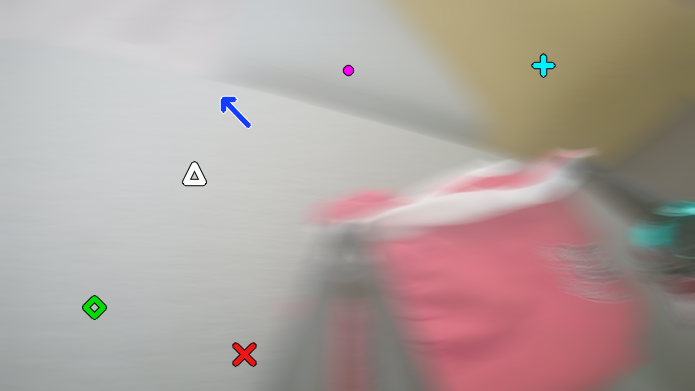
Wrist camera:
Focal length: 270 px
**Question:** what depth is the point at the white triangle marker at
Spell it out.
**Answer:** one hundred sixty-seven millimetres

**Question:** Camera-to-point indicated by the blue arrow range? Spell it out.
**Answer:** two hundred thirty-five millimetres

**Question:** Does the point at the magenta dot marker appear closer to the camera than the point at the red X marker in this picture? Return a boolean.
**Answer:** false

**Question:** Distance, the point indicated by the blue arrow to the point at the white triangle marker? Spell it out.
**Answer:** one hundred three millimetres

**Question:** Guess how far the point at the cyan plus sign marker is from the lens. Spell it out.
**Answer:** five hundred thirty-three millimetres

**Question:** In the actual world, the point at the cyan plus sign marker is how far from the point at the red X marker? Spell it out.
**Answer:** seven hundred twelve millimetres

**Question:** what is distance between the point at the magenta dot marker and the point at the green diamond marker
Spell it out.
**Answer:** four hundred forty-nine millimetres

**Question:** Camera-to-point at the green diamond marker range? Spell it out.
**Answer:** one hundred seven millimetres

